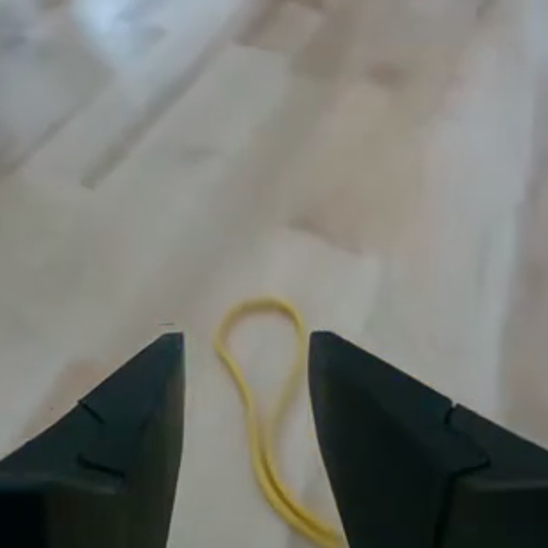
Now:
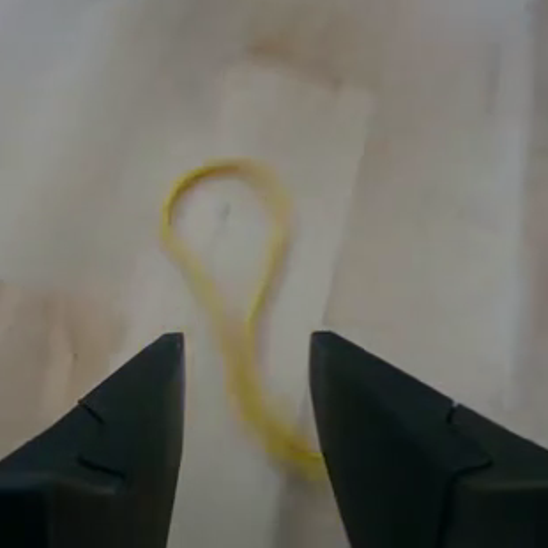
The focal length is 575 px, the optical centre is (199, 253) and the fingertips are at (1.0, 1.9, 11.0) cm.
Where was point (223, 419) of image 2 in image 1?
[247, 492]
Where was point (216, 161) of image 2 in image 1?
[262, 297]
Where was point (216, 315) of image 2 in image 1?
[250, 409]
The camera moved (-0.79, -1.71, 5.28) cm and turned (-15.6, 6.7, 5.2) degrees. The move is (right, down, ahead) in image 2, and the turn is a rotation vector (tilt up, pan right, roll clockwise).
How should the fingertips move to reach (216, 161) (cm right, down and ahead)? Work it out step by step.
Same point in image 1: (262, 297)
Lens distortion: small
Without the rotation = (262, 297) rotated by (15.6, -6.7, -5.2) degrees = (191, 136)
Disparity in x = 191 - 216 = -25 px
Pixels from centre = 191 - 199 = -8 px
Depth = (focal length * move right - pixels from centre * move ahead) / disparity = (575 * (-0.79) - (-8) * 5.28) / (-25) = (-454.25 - (-42.24)) / (-25) = -412.01 / (-25) = 16.5 cm
Right of the camera = (x - centre x) * depth / focal length = (216 - 199) * 16.5 / 575 = 0.5 cm
Down from the camera = (y - centre y) * depth / focal length = (161 - 253) * 16.5 / 575 = -2.6 cm
Offset = (right, down, depth) - fingertips = (0.5, -2.6, 16.5) - (1.0, 1.9, 11.0) = (-0.5, -4.5, 5.5) cm
Between the fingers? no
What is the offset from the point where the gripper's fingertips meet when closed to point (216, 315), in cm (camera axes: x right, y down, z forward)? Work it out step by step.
Same point in image 1: (250, 409)
Lens distortion: small
Without the rotation = (250, 409) rotated by (15.6, -6.7, -5.2) degrees = (188, 246)
Disparity in y = 246 - 315 = -69 px
Pixels from centre = 246 - 253 = -7 px
Depth = (focal length * move down - pixels from centre * move ahead) / disparity = (575 * (-1.71) - (-7) * 5.28) / (-69) = (-983.25 - (-36.96)) / (-69) = -946.29 / (-69) = 13.7 cm
Right of the camera = (x - centre x) * depth / focal length = (216 - 199) * 13.7 / 575 = 0.4 cm
Down from the camera = (y - centre y) * depth / focal length = (315 - 253) * 13.7 / 575 = 1.5 cm
Offset = (right, down, depth) - fingertips = (0.4, 1.5, 13.7) - (1.0, 1.9, 11.0) = (-0.6, -0.4, 2.7) cm
Between the fingers? no
